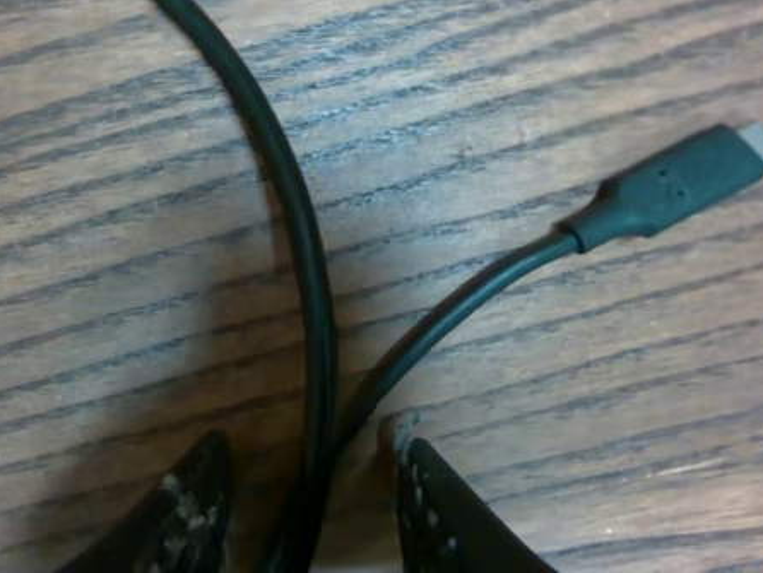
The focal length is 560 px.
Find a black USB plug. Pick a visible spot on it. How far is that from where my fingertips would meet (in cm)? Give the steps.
Where the fingertips would meet: at (318, 463), depth ~ 9.5 cm
Black USB plug: at (710, 165), depth ~ 9.9 cm
Ahead = object depth - fingertip depth = 9.9 - 9.5 = 0.4 cm
Right of the fingertips ~ 7.1 cm
Down from the fingertips ~ -5.2 cm
Straight-line distance = sqrt(ahead**2 + right**2 + down**2) = sqrt(0.4**2 + 7.1**2 + (-5.2)**2) = 8.8 cm
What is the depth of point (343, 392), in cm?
9.9
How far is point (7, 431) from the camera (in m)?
0.10
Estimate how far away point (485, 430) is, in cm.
10.0
